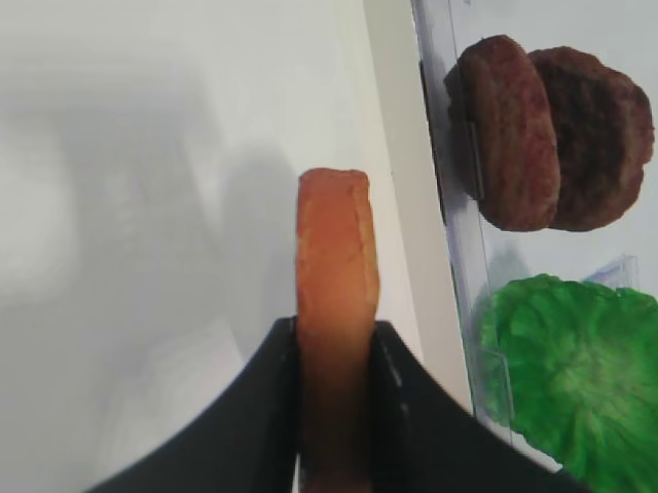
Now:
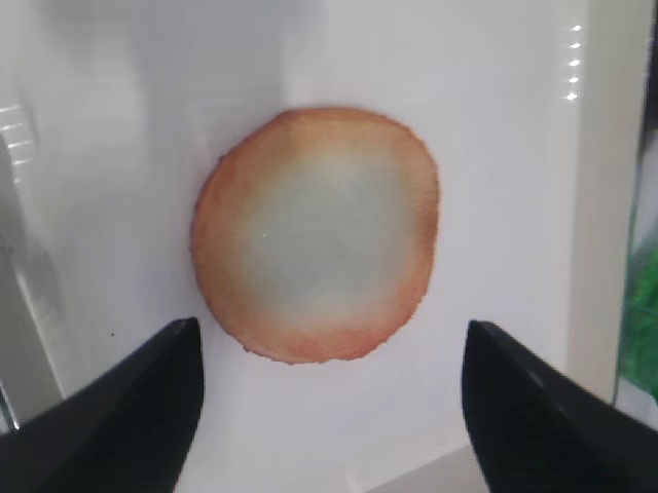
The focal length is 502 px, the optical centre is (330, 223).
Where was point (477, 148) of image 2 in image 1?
hidden
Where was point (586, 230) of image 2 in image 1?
[419, 283]
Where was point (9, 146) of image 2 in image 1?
out of view
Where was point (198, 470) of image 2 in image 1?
out of view
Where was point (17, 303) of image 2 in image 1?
out of view
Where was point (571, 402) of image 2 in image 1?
on the gripper
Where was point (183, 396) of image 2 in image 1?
on the gripper
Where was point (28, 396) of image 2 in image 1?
out of view
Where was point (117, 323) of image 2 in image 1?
out of view
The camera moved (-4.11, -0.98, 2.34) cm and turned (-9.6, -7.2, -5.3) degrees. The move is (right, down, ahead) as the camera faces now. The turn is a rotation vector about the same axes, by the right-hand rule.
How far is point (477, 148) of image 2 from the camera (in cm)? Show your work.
Same point in image 1: hidden, so can't triangulate
Depth ≈ 20.7 cm
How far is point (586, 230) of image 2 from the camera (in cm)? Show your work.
Same point in image 1: (419, 283)
Lens distortion: small
With the camera's turn undone = (419, 283) rotated by (9.6, 7.2, 5.3) degrees = (483, 210)
Parallax in x = 483 - 586 = -103 px
Pixels from centre = 483 - 330 = 153 px
Depth = (focal length · move right - pixels from centre · move ahead) / parallax = (502 · (-4.11) - 153 · 2.34) / (-103) = (-2063.22 - 358.02) / (-103) = -2421.24 / (-103) = 23.5 cm
